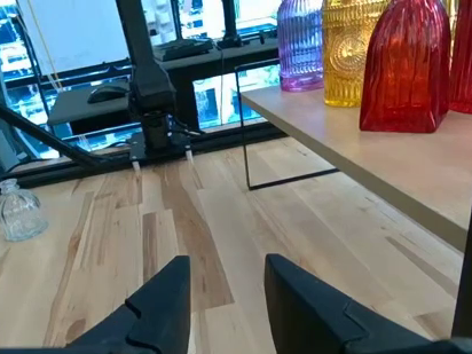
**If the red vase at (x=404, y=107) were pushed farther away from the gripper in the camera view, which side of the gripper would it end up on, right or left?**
right

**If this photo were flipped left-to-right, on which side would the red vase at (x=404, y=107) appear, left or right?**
left

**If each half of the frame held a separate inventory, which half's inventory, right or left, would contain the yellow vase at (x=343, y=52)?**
right

